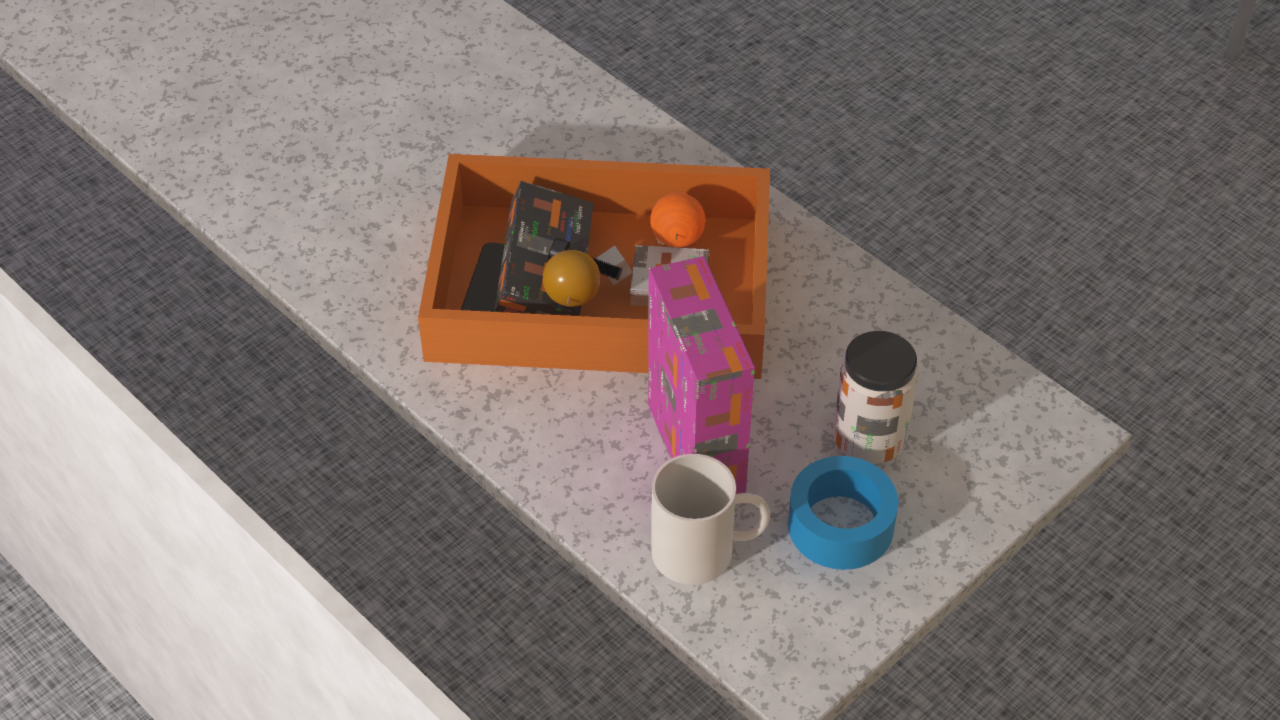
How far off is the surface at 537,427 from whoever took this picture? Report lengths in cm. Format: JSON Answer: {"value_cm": 213}
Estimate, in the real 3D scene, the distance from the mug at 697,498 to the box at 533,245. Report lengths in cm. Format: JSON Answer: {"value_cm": 39}
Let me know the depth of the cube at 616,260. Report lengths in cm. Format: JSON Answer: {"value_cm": 223}
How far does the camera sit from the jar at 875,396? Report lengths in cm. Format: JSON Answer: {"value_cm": 201}
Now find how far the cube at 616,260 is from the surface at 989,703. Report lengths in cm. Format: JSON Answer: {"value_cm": 100}
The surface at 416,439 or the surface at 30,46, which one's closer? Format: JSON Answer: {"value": "surface at 30,46"}
